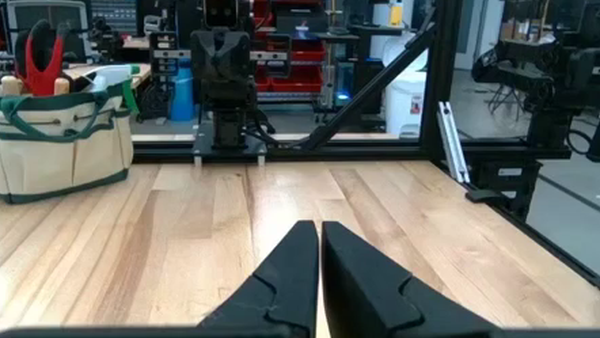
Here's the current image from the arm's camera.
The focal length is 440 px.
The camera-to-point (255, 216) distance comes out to 0.56 metres.
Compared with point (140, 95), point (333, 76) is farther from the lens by 2.24 metres.
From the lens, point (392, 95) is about 3.92 metres away.
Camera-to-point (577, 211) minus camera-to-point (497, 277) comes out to 2.29 metres.
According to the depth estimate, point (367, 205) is 0.61 metres from the camera.
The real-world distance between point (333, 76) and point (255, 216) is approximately 3.92 metres.
